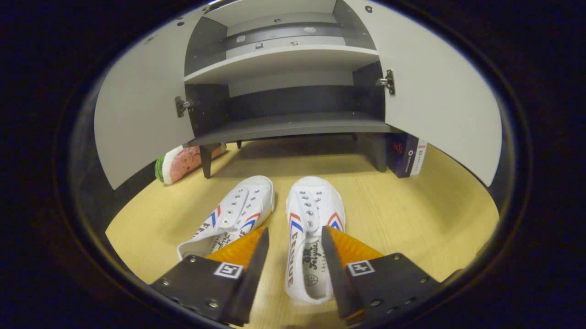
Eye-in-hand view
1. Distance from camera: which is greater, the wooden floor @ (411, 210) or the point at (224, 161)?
the point at (224, 161)
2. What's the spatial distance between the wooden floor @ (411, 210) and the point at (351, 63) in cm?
~44.4 centimeters
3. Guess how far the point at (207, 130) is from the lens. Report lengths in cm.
~37.7 centimeters
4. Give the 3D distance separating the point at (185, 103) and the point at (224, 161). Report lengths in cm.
~28.4 centimeters
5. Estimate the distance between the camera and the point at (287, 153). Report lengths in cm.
~48.3 centimeters
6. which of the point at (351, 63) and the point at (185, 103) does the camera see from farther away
the point at (351, 63)
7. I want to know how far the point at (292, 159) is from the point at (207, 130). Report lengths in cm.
~28.5 centimeters
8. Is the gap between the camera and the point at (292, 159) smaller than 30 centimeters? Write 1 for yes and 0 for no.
0
